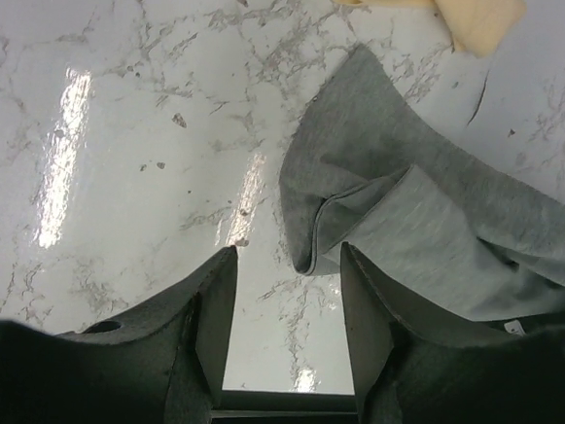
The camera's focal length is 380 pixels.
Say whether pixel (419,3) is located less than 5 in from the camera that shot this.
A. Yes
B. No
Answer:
B. No
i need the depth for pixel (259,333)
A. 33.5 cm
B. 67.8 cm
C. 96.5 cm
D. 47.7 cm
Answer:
A. 33.5 cm
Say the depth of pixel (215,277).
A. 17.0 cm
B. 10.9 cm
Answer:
B. 10.9 cm
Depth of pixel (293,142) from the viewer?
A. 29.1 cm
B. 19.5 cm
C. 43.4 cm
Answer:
A. 29.1 cm
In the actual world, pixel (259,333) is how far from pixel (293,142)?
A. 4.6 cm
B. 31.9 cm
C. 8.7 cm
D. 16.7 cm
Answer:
D. 16.7 cm
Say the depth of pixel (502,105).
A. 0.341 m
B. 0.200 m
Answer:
A. 0.341 m
